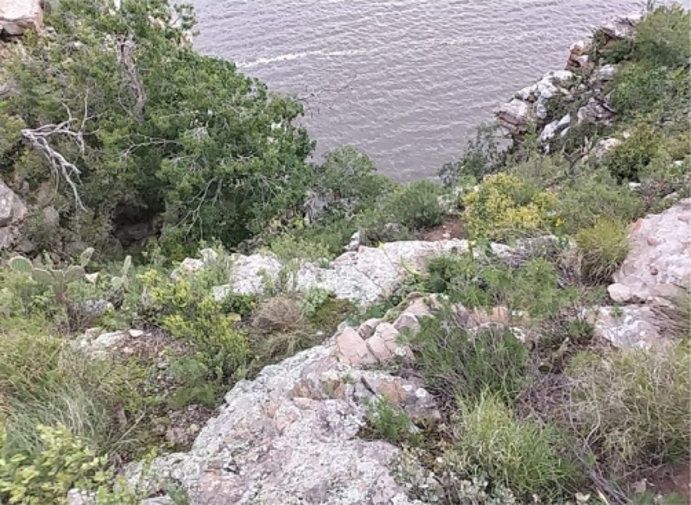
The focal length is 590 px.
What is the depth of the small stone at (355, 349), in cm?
453.1
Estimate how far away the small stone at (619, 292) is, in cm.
493.0
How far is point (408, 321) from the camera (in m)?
4.688
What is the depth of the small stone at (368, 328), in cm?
498.4
